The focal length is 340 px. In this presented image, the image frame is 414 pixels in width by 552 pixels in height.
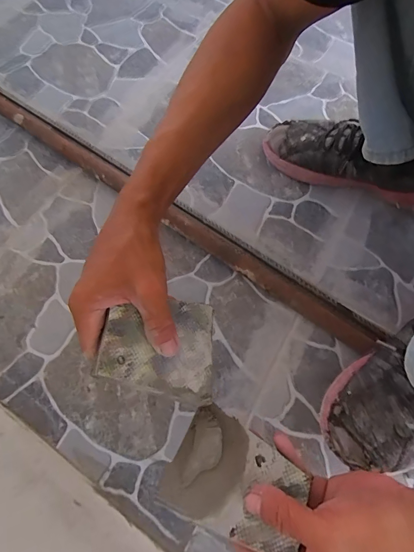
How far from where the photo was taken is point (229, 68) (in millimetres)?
281

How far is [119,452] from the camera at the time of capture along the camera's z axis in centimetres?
40.8

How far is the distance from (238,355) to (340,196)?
28.9 cm

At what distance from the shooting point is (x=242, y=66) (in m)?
0.285

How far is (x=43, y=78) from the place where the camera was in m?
0.581

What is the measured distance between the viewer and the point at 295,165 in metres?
0.501

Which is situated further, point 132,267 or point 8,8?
point 8,8

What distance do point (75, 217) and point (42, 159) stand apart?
4.90 inches

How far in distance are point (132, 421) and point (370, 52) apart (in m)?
0.471

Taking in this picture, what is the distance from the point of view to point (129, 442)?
411mm

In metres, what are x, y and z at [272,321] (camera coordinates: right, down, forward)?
(0.087, 0.059, 0.460)

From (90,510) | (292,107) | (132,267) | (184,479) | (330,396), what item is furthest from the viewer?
(292,107)

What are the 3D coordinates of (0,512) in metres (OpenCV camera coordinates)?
(-0.148, 0.168, 0.257)

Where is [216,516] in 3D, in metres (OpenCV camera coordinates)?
(0.007, 0.184, 0.283)

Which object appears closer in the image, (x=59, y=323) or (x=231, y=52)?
(x=231, y=52)

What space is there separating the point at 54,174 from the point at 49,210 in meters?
0.068

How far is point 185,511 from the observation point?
0.940 ft

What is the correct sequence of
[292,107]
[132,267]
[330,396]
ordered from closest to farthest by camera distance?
1. [132,267]
2. [330,396]
3. [292,107]

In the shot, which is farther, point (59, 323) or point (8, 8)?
point (8, 8)

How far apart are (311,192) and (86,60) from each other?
0.482 metres

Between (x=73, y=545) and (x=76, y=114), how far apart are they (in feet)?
1.876

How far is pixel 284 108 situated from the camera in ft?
1.882

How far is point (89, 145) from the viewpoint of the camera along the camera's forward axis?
0.529 meters
